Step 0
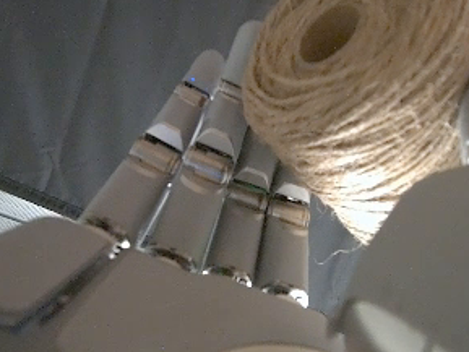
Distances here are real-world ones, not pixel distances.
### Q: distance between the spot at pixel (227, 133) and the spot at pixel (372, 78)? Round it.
5 cm

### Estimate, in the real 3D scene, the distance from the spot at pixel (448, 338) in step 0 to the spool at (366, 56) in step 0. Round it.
6 cm

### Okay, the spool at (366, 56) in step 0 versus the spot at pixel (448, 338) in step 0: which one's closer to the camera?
The spot at pixel (448, 338) in step 0

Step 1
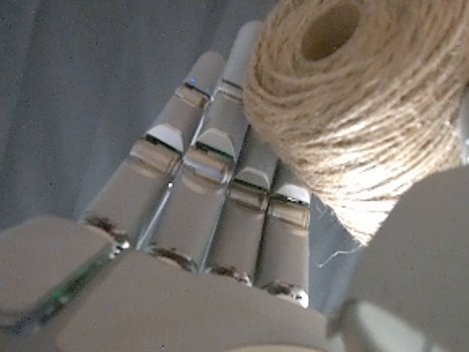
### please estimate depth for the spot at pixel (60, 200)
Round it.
58 cm

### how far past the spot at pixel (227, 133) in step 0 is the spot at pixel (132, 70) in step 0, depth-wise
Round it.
48 cm

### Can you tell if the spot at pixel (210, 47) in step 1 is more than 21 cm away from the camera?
Yep

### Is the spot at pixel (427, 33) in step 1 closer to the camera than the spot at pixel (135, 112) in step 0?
Yep

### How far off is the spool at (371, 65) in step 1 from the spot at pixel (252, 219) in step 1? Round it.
5 cm

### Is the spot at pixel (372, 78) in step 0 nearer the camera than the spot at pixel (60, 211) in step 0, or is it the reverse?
The spot at pixel (372, 78) in step 0

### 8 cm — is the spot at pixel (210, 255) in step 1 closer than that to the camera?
Nope

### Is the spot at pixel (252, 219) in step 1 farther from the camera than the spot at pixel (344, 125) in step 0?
Yep

